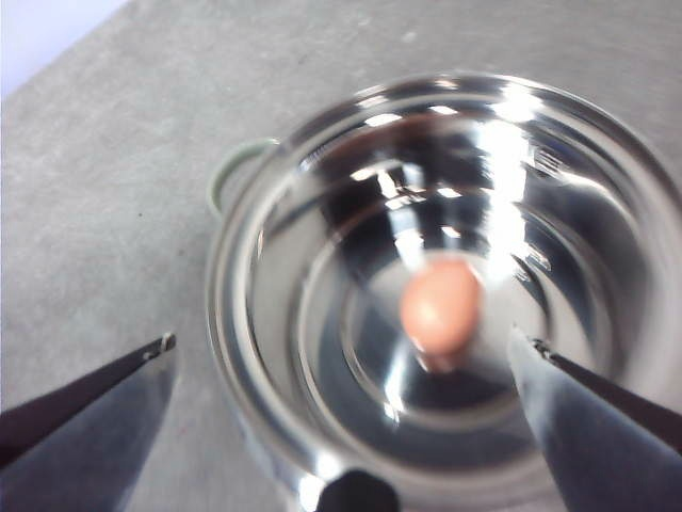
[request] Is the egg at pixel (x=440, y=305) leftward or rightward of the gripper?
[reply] right
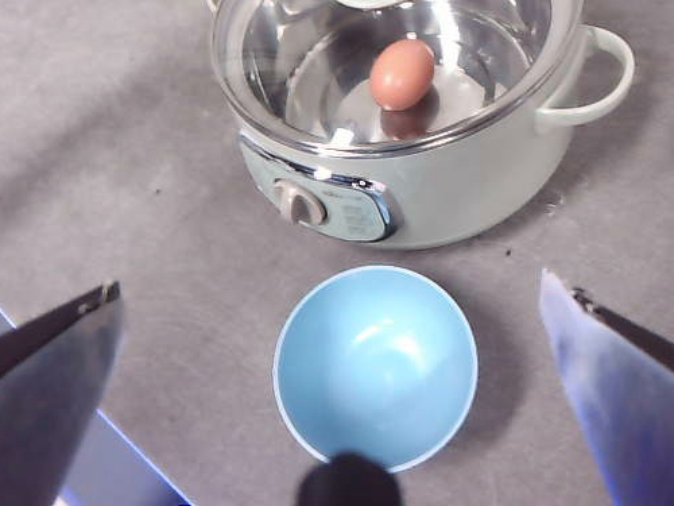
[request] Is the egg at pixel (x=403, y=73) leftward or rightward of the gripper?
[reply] right
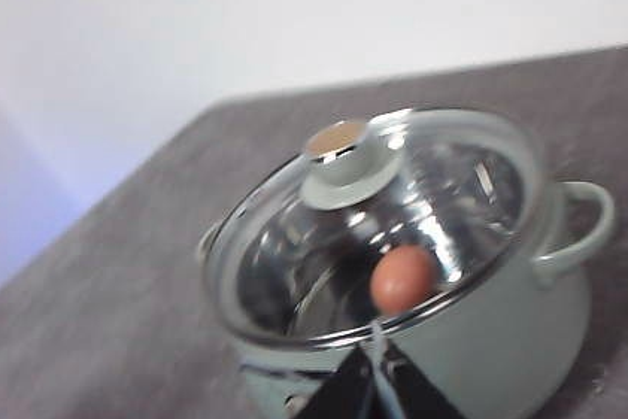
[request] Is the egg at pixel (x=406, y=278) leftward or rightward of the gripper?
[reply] right
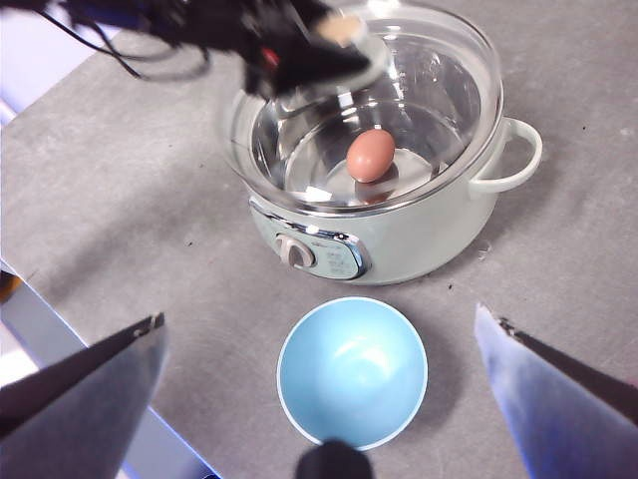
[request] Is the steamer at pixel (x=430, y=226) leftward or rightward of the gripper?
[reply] right
